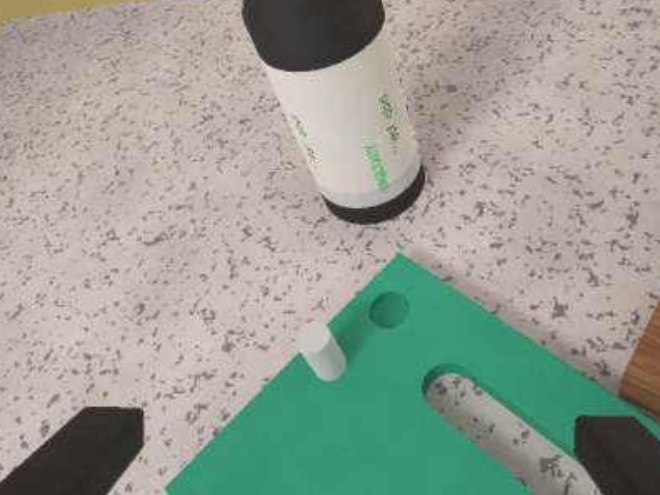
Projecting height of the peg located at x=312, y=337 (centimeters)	3 centimeters
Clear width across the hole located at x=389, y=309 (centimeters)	2 centimeters
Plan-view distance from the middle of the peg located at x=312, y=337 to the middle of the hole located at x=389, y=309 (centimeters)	4 centimeters
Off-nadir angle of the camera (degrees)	40 degrees
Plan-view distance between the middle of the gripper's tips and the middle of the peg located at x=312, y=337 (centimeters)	9 centimeters
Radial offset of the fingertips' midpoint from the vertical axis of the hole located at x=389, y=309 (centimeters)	10 centimeters
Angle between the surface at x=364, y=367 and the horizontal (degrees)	0 degrees
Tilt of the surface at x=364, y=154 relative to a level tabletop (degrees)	90 degrees
